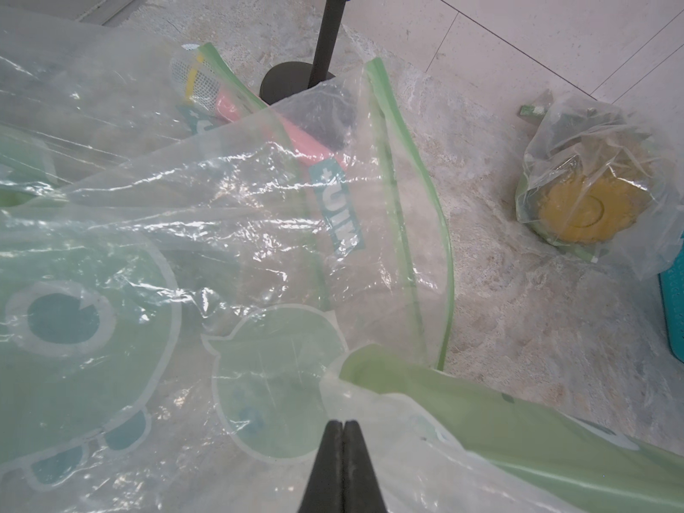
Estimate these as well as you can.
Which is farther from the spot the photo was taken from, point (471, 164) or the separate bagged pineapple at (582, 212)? Point (471, 164).
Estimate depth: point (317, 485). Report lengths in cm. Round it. ~6 centimetres.
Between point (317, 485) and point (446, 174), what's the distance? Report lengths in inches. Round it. ~14 inches.
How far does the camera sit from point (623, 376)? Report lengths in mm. ~328 millimetres.
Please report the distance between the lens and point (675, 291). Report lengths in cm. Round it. ~39 centimetres.
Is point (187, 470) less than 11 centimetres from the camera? No.
